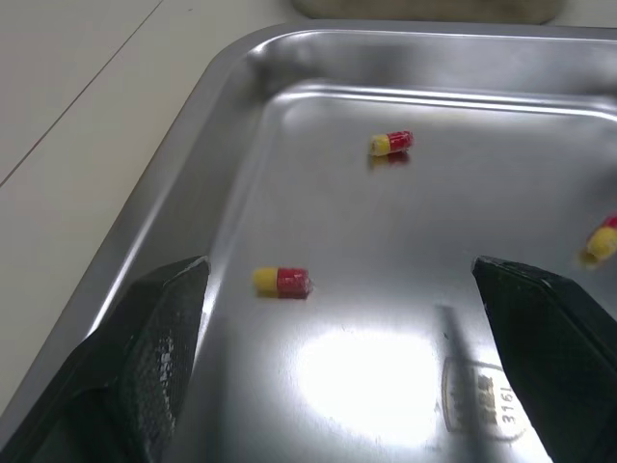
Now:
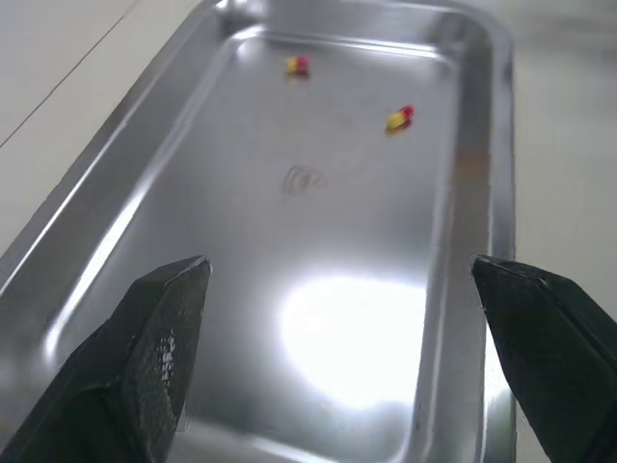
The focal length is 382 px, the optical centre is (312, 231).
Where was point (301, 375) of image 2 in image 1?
out of view
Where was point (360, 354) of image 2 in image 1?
out of view
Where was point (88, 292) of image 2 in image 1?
out of view
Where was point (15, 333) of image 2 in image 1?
out of view
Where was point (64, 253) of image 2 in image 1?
out of view
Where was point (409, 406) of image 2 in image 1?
out of view
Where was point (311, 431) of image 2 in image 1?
out of view
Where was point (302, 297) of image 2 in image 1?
out of view
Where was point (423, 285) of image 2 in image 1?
out of view
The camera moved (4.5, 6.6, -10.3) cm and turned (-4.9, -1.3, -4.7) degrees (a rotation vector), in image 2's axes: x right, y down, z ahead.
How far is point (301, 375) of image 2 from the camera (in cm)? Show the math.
Same point in image 1: out of view, so can't triangulate
Estimated depth ≈ 15.8 cm
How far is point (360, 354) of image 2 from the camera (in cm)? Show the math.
Same point in image 1: out of view, so can't triangulate
Estimated depth ≈ 16.1 cm
